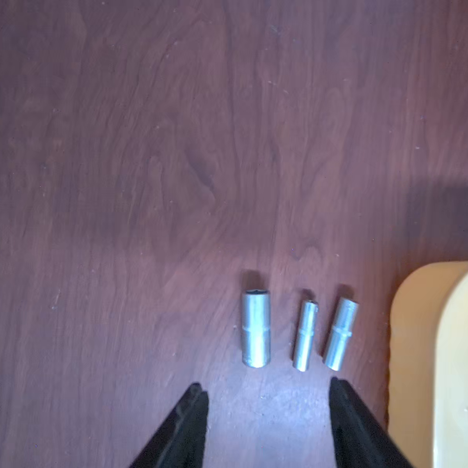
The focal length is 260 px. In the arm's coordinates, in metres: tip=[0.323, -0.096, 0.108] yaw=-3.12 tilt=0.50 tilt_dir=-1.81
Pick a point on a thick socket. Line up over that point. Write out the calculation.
Thick socket: pixel (257, 314)
Spot straight below the gripper: (255, 319)
Gap right in the picture ~ 0.001 m
Gap up in the picture ~ 0.003 m
Picture right, in the arm's axes = (cos(yaw), sin(yaw)) = (cos(-3.12), sin(-3.12)) = (-1.000, -0.022)
Picture up, in the arm's axes = (-sin(yaw), cos(yaw)) = (0.022, -1.000)
Move = gap right * picture right + gap up * picture up = 0.001 * (-1.000, -0.022) + 0.003 * (0.022, -1.000) = (-0.001, -0.003) m
Goal = tip + move = (0.323, -0.096) + (-0.001, -0.003) = (0.322, -0.099) m
Distance to move = sqrt((-0.001)**2 + (-0.003)**2) = 0.003 m
Lined up before the move (within 0.02 m)? 0.003 < 0.02, so yes
